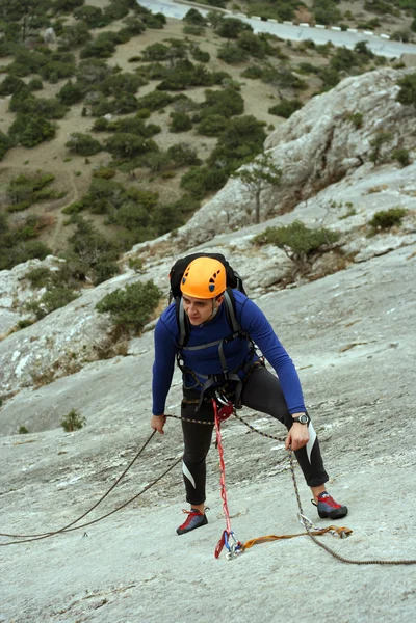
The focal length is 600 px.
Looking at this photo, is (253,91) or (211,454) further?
(253,91)

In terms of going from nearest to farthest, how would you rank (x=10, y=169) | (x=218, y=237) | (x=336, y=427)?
1. (x=336, y=427)
2. (x=218, y=237)
3. (x=10, y=169)

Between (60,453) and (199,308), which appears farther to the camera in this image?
(60,453)

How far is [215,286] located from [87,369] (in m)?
14.4

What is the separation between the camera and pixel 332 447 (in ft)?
20.0

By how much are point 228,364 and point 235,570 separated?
1380 mm

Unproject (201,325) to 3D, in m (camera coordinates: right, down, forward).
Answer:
(-0.05, 0.10, 4.16)

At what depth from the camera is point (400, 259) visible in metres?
16.5

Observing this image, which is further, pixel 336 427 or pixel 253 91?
pixel 253 91

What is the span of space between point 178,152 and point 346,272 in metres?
47.7

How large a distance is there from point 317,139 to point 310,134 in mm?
746

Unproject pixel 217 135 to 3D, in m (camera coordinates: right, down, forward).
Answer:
(1.09, -19.44, 66.31)

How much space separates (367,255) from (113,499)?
15357 millimetres

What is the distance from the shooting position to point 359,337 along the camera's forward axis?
11562 millimetres

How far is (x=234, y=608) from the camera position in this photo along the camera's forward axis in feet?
10.1

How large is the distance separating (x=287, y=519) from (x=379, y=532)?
923mm

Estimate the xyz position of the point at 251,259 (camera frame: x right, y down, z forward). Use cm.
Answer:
(163, -199, 2277)

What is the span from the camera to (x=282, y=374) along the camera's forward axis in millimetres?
4055

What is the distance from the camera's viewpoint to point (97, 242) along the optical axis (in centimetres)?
4541

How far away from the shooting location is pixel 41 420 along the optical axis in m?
14.3

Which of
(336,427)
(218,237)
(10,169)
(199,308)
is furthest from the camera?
(10,169)

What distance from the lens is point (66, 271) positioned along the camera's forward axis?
31156 mm

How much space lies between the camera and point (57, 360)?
64.0 ft
